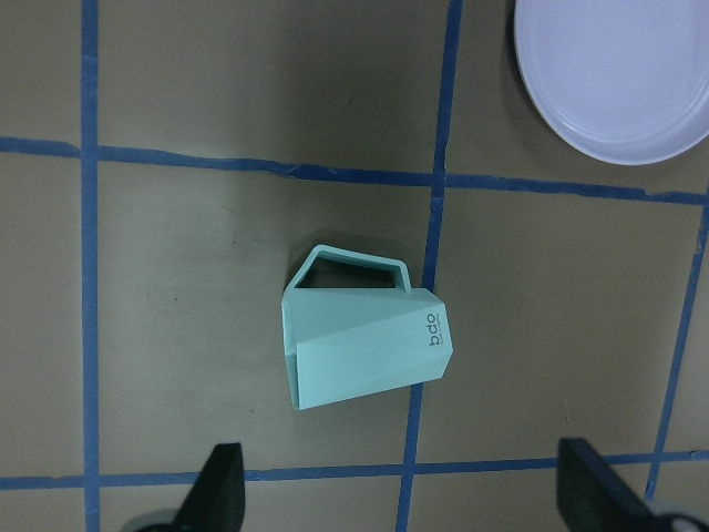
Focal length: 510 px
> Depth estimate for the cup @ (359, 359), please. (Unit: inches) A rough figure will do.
Roughly 12 inches.
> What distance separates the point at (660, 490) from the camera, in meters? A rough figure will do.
Roughly 0.48 meters.
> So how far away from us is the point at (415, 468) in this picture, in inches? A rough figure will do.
Roughly 17 inches.
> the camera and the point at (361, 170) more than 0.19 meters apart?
Yep.
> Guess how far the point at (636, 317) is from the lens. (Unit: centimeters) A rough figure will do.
Roughly 44 centimeters.
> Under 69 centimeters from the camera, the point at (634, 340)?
Yep.
